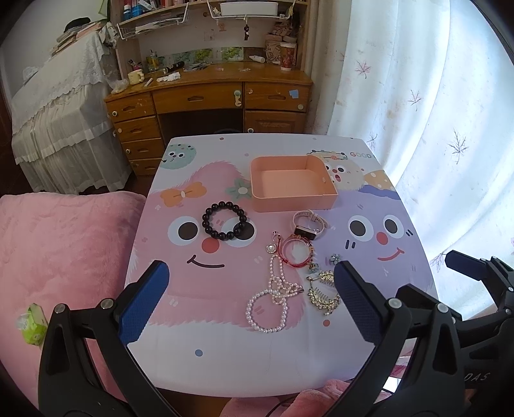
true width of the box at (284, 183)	188 millimeters
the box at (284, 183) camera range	474 millimeters
